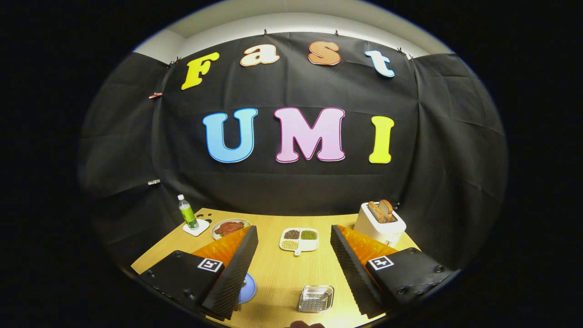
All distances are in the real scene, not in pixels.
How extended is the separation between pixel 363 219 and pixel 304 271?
0.30m

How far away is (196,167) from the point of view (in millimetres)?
809

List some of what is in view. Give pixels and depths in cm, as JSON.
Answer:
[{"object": "counter", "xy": [278, 273], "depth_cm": 38.1}]

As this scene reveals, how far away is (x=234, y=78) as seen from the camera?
67.0cm

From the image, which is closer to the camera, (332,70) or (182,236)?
(182,236)

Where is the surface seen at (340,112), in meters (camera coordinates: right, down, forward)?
(0.236, -0.348, 0.705)

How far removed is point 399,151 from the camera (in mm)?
752

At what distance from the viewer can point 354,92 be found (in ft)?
2.24

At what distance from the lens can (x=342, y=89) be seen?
0.68 m

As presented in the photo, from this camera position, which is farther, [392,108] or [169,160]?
[169,160]

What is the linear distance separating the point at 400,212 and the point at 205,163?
53.28 inches

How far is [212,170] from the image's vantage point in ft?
2.66

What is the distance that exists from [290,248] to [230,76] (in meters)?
1.08

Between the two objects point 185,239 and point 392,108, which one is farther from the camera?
point 392,108

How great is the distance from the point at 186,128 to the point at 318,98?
828mm

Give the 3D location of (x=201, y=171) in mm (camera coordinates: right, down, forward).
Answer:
(-599, 13, 815)

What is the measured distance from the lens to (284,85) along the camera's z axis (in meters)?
0.69

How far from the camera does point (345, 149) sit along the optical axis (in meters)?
0.75
